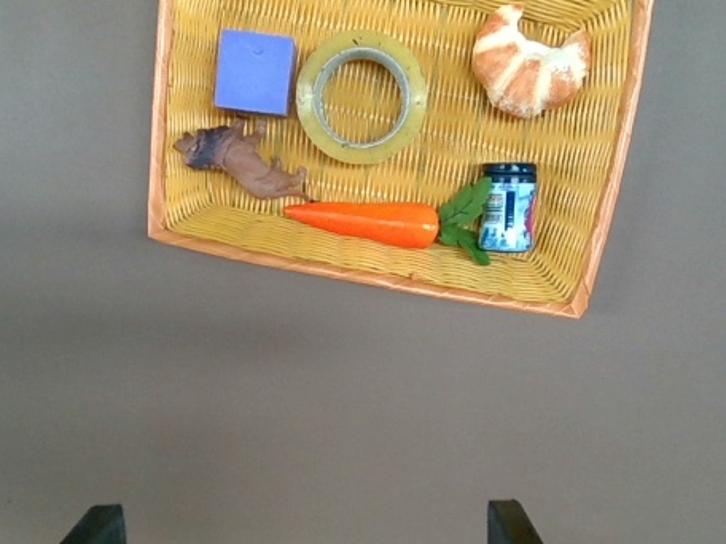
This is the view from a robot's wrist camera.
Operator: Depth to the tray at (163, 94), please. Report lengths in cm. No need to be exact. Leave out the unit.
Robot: 51
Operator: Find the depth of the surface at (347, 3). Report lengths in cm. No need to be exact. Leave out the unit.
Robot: 55
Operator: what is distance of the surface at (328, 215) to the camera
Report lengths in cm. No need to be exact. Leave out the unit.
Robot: 57
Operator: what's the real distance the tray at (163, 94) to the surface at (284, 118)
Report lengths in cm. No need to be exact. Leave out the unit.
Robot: 11
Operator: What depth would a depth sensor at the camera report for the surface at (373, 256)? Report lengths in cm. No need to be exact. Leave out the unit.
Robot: 56
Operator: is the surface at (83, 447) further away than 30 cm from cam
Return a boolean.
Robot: true
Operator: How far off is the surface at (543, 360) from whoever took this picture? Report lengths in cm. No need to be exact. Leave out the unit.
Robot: 61
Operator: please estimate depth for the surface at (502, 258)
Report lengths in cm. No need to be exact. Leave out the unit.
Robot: 58
